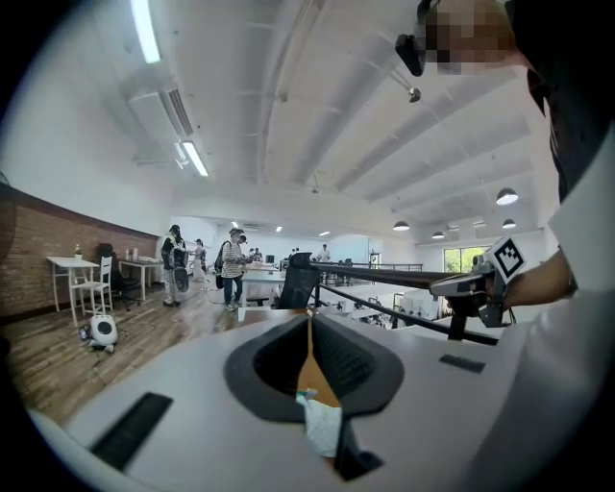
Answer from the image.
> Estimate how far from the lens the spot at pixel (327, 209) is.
Approximately 4.87 m
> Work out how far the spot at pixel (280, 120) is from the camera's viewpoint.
Approximately 2.22 m
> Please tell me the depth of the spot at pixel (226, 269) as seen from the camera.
Approximately 2.48 m
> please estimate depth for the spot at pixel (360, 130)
Approximately 2.48 m
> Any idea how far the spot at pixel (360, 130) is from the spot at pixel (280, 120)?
Approximately 1.66 m
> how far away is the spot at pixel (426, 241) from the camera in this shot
Approximately 5.26 m
